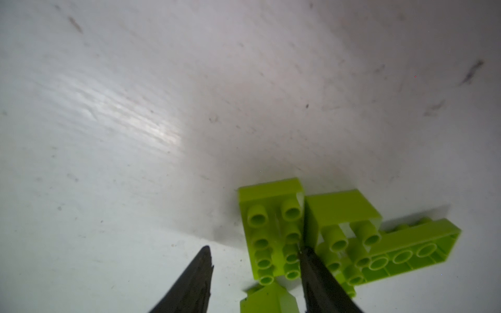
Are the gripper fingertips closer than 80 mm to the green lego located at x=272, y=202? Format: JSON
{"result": true}
